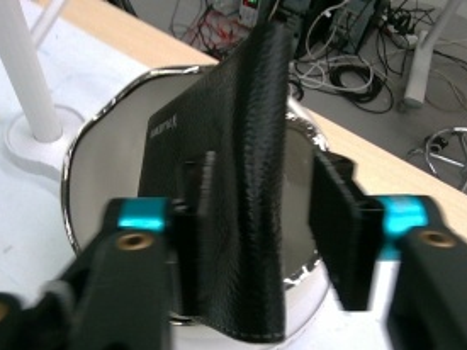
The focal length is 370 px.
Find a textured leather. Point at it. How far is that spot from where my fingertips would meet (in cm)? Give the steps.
Where the fingertips would meet: pixel (263, 225), depth ≈ 11.2 cm
Textured leather: pixel (223, 119), depth ≈ 11.8 cm
Forward = object depth − fingertip depth = 11.8 − 11.2 = 0.6 cm
Right of the fingertips ≈ -1.2 cm
Down from the fingertips ≈ -3.3 cm
Straight-line distance = √(forward² + right² + down²) = √(0.6² + (-1.2)² + (-3.3)²) = 3.6 cm
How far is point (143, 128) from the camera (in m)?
0.20
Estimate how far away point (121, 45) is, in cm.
37.2
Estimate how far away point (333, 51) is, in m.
1.51
